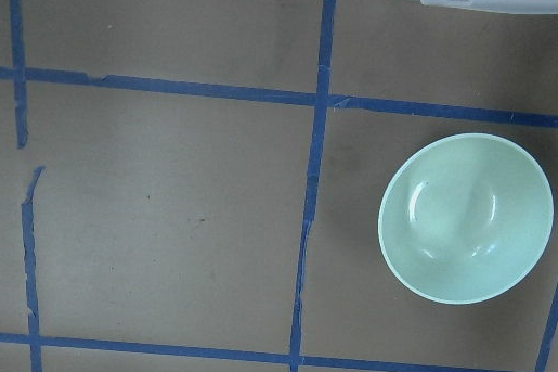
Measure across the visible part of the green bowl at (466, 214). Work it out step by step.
Real size ≈ 13.4 cm
Edges: (378, 218), (552, 218)
Size in the image = 552 - 378 = 174 px
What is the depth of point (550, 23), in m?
0.399
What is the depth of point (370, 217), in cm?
44.6
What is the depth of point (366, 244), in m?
0.453
